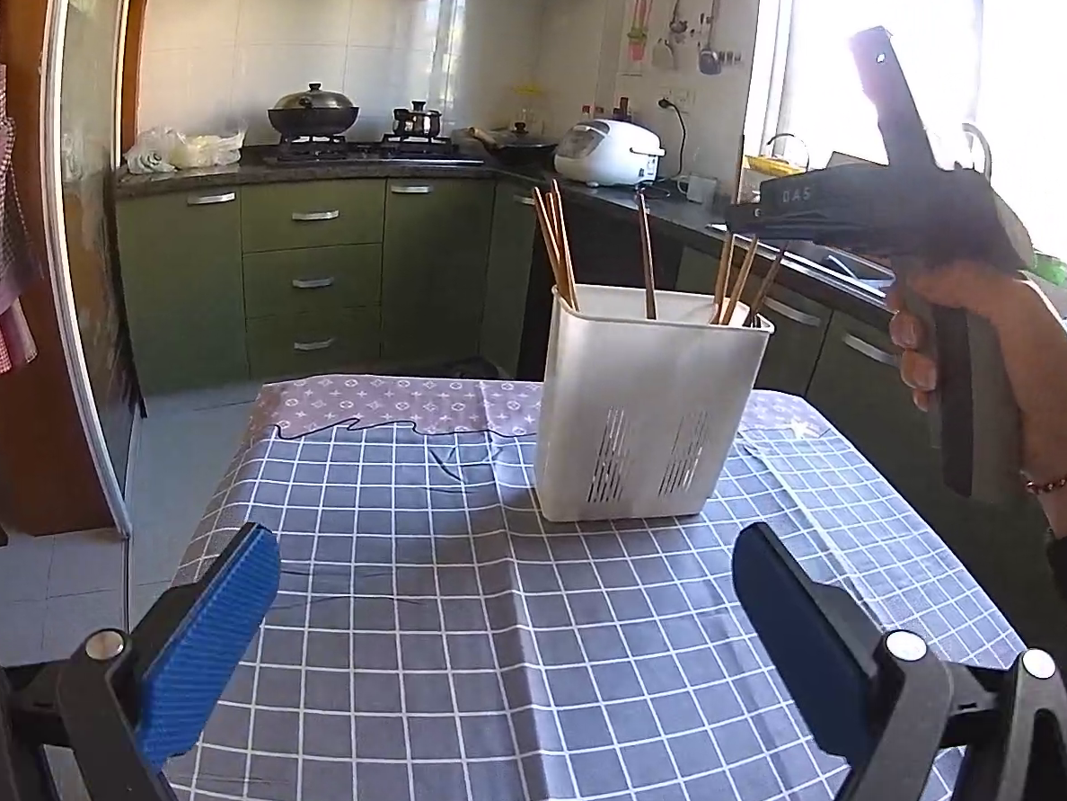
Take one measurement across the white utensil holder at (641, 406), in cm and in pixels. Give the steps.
True size ≈ 16.3 cm
Edges: (638, 517), (666, 292)
Size in pixels = √((666 - 638)² + (517 - 292)²) = 227 px
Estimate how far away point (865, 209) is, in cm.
18.7
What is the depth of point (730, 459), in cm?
47.6
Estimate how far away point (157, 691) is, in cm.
6.0
